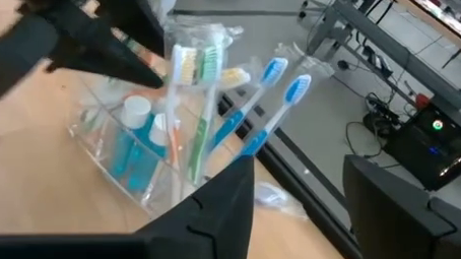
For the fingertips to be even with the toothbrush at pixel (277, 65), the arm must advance 18.3 centimetres.
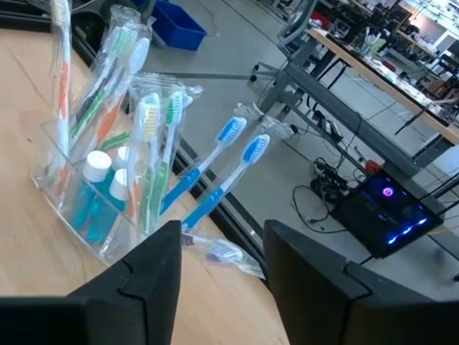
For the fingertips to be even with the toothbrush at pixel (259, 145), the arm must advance 17.0 centimetres.
